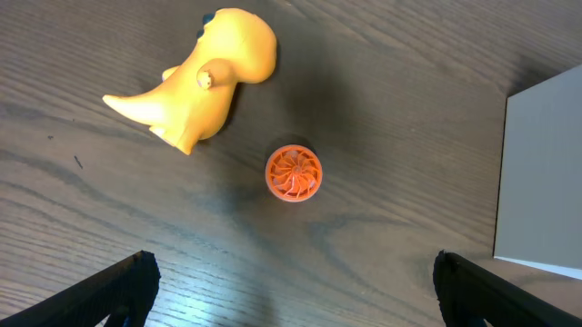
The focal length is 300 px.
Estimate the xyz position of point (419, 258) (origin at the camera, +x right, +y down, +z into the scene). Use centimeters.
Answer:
(12.6, 9.5, 29.5)

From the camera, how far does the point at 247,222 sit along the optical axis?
274 mm

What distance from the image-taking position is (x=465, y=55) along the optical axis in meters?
0.345

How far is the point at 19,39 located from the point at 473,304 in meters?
0.389

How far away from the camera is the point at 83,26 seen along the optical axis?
0.925 ft

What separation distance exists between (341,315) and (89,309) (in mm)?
252

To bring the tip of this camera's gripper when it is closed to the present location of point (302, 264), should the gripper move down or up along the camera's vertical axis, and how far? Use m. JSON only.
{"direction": "down", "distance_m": 0.061}

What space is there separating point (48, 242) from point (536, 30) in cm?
57.8

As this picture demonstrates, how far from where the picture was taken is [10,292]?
23.7 cm

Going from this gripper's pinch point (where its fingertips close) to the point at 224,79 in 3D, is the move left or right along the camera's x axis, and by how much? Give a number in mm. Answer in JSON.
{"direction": "left", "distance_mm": 52}

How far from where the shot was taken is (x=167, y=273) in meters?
0.256

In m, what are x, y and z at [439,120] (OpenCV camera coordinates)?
(0.161, -0.048, 0.325)

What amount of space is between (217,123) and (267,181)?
6.5 centimetres

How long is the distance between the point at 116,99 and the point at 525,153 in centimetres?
37.2

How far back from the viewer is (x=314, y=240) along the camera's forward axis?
0.281m

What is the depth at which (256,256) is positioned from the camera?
0.270 meters

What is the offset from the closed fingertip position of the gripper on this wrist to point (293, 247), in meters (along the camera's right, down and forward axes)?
(0.000, 0.045, 0.182)

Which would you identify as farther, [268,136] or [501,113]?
[501,113]

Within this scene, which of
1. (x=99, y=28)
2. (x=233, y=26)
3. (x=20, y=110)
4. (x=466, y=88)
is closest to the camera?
(x=233, y=26)

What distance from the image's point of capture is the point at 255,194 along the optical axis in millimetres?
280

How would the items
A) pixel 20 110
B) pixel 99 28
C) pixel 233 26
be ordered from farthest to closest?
pixel 99 28 > pixel 20 110 > pixel 233 26

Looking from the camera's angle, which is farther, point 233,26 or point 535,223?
point 535,223

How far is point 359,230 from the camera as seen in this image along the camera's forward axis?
0.290 meters

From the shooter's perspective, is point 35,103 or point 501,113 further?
point 501,113

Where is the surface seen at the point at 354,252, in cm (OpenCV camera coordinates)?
(5.8, 8.6, 28.5)

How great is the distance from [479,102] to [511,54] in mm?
84

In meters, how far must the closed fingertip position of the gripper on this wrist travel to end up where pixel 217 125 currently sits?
0.176
